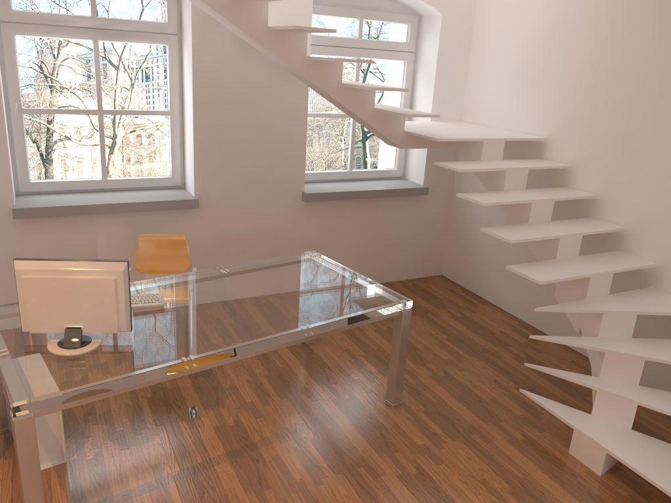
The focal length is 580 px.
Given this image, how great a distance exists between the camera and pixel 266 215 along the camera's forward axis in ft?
16.9

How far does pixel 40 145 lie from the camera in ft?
19.8

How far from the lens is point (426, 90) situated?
563 centimetres

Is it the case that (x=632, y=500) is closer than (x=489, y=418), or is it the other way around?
(x=632, y=500)

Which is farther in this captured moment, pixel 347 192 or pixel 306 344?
pixel 347 192

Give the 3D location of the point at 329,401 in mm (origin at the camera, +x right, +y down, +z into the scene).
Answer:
(-37, 993, 3853)

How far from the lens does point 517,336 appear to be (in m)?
4.95

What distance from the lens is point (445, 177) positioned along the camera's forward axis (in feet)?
19.4

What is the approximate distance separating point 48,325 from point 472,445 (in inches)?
96.6

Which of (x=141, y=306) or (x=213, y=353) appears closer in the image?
(x=213, y=353)

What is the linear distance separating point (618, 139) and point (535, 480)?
252cm

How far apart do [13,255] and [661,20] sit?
15.9 feet

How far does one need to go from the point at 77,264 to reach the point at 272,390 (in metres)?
1.67

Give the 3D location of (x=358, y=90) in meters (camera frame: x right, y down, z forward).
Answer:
(0.18, -1.23, 4.43)

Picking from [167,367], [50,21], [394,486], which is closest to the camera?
[167,367]

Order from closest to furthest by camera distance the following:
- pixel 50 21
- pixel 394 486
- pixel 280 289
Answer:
pixel 394 486 < pixel 280 289 < pixel 50 21

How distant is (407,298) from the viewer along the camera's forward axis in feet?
12.0

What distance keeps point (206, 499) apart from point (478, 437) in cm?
165

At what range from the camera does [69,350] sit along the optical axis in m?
2.77

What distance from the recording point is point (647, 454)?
127 inches

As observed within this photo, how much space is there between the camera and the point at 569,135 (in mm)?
4640

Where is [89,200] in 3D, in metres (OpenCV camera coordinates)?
(-1.89, -0.39, 4.47)

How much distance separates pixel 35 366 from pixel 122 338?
42cm
